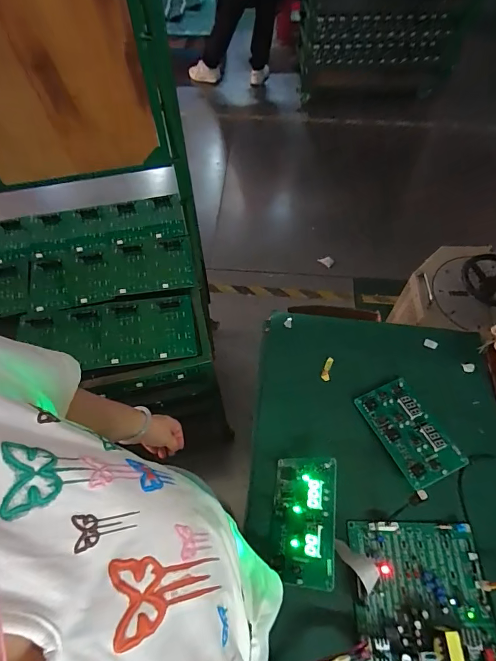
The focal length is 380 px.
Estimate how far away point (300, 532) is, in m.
0.533
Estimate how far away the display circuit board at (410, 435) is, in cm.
62.7
